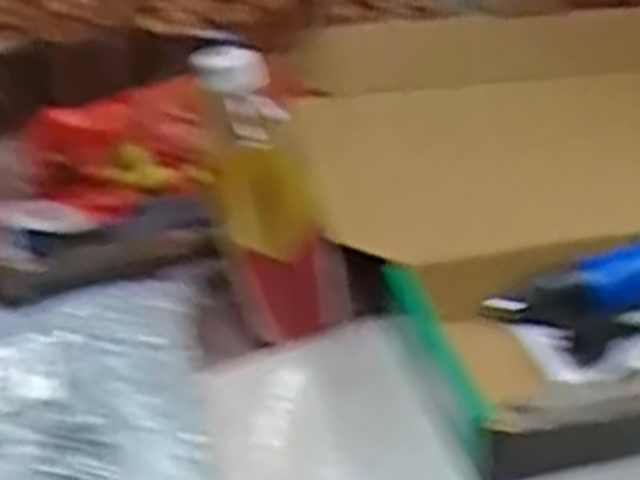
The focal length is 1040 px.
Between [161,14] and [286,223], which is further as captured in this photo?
[161,14]

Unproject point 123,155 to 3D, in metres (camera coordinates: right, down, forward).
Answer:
(-0.155, -0.067, 0.850)

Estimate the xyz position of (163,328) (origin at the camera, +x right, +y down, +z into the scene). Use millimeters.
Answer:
(-89, 51, 612)

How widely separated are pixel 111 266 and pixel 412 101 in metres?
0.232

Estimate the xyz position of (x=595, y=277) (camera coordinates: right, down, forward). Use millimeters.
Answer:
(175, 24, 654)

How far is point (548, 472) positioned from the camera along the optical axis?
1.848 feet

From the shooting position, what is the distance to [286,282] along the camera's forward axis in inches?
26.33

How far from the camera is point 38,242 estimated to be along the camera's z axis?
2.568 ft

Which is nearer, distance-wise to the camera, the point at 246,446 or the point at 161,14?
the point at 246,446

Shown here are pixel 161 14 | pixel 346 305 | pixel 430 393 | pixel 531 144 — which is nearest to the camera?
pixel 430 393

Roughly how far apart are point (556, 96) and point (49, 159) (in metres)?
0.405

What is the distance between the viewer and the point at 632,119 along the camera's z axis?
2.521 feet

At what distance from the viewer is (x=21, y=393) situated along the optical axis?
55.6cm

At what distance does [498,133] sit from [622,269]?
15.9cm

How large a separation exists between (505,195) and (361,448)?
0.273 m

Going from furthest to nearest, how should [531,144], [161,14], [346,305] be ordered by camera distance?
[161,14] > [531,144] > [346,305]

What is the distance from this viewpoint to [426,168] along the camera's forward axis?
74.3 centimetres

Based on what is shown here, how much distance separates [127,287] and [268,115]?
138 mm

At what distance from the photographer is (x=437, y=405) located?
59.1 centimetres

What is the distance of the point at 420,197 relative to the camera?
747mm

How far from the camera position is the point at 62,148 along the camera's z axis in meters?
0.857

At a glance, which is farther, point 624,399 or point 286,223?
point 286,223

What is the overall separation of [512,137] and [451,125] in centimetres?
5.0
